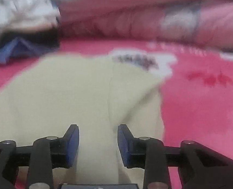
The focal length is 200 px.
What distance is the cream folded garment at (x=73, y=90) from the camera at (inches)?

Approximately 10.2in.

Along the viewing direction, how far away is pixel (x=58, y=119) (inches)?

Approximately 8.5in.

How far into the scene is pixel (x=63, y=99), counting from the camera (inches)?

Approximately 9.6in.

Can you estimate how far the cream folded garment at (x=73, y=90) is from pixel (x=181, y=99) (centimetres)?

Approximately 20.4cm.

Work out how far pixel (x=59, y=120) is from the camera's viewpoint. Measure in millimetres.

Approximately 213mm.

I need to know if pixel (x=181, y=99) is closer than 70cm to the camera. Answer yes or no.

Yes.

